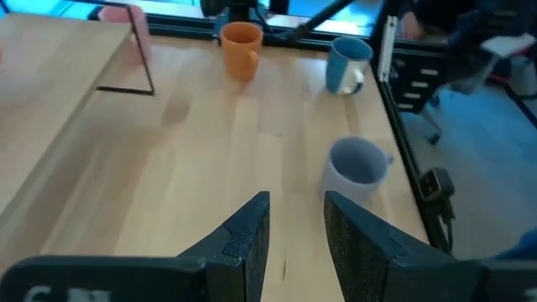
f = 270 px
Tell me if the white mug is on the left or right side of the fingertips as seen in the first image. right
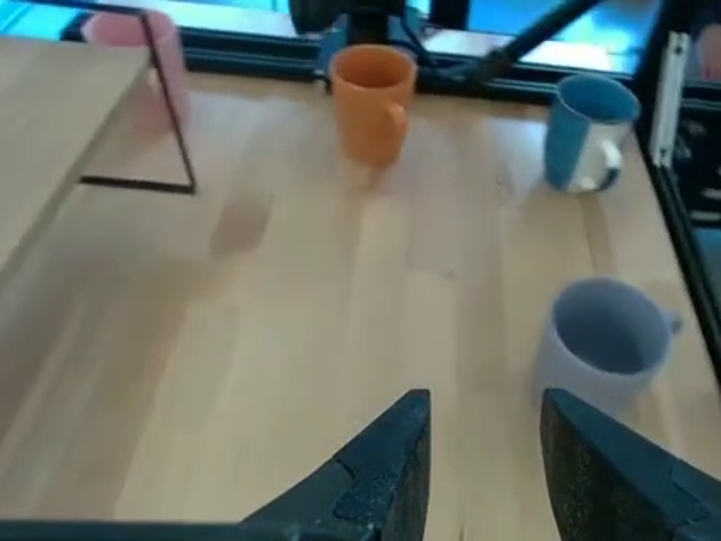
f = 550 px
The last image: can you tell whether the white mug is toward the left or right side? right
